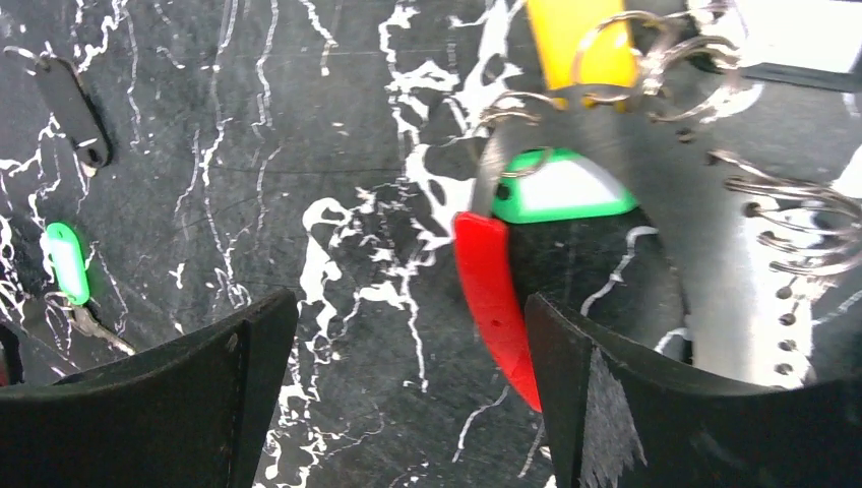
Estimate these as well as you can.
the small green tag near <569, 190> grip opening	21 mm.
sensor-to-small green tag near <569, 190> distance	130 mm.
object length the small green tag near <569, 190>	34 mm.
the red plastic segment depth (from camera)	141 mm.
